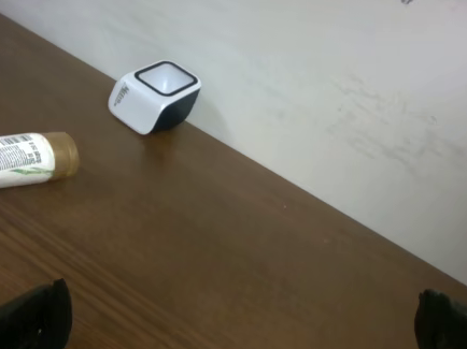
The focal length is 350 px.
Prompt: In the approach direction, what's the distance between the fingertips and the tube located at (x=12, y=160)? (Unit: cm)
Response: Around 20.5cm forward.

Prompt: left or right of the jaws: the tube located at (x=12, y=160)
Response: left

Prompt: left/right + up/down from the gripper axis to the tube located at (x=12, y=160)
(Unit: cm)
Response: Go 19.3cm left and 3.8cm down.

